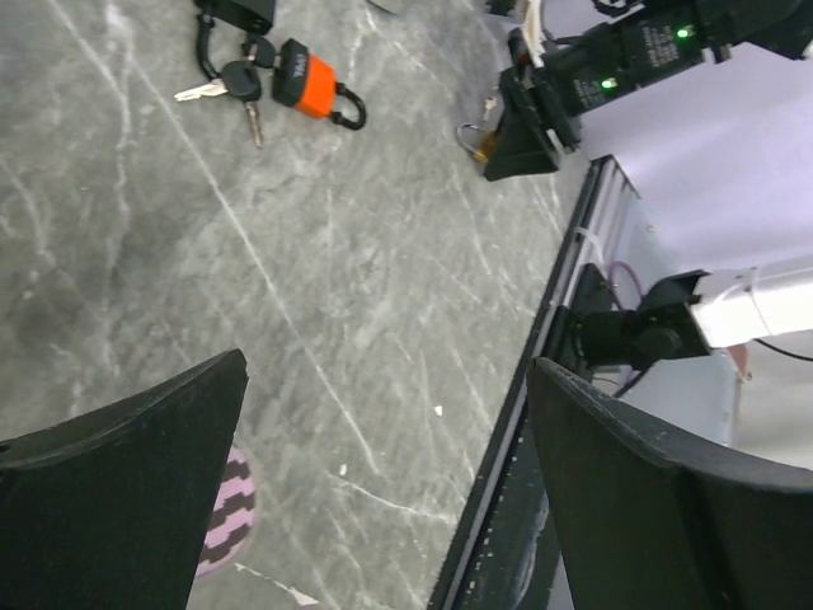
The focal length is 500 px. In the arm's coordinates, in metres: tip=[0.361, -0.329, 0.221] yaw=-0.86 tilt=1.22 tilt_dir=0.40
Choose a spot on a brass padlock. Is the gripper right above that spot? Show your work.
Brass padlock: at (478, 139)
Going straight down, the gripper lands at: (186, 392)
Offset right in the image ≈ 0.260 m
Offset up in the image ≈ 0.272 m
Image right, in the arm's axes = (cos(yaw), sin(yaw)) = (cos(-0.86), sin(-0.86)) = (0.652, -0.758)
Image up, in the arm's axes = (-sin(yaw), cos(yaw)) = (0.758, 0.652)
Move = offset right × image right + offset up × image up = 0.260 × (0.652, -0.758) + 0.272 × (0.758, 0.652) = (0.376, -0.020) m
Target = tip + move = (0.361, -0.329) + (0.376, -0.020) = (0.737, -0.349) m
Length of the move = √(0.376² + (-0.020)²) = 0.377 m
Lined up (within 0.02 m)? 0.377 ≥ 0.02, so no
